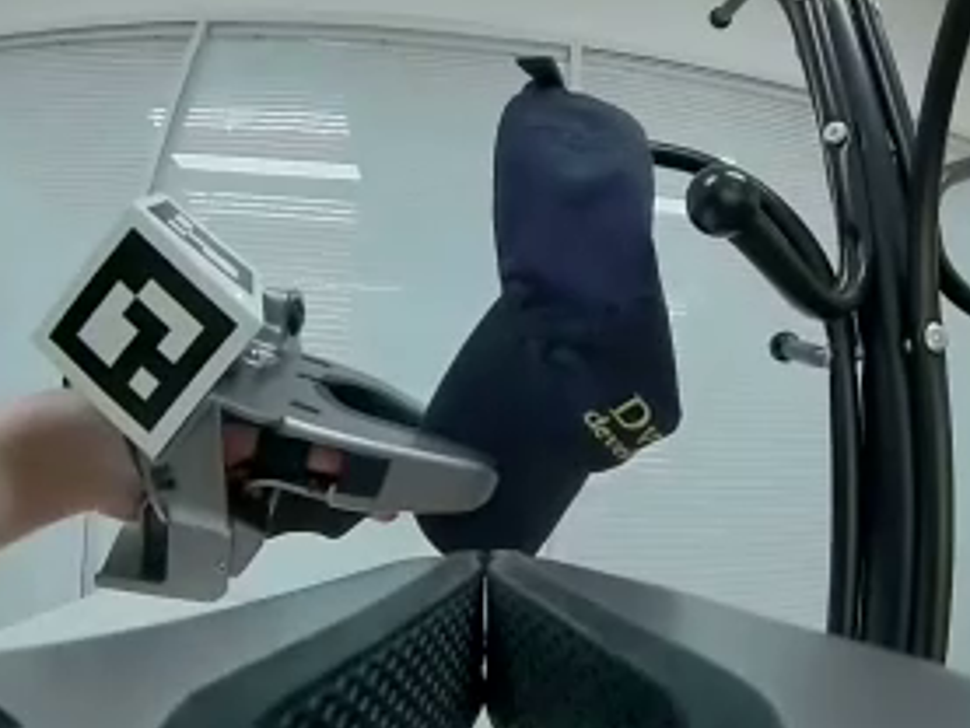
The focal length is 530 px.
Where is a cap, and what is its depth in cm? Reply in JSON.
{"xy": [565, 383], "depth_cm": 21.7}
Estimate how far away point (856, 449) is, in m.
0.184
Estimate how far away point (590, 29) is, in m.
1.414
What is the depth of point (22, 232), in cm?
114.1
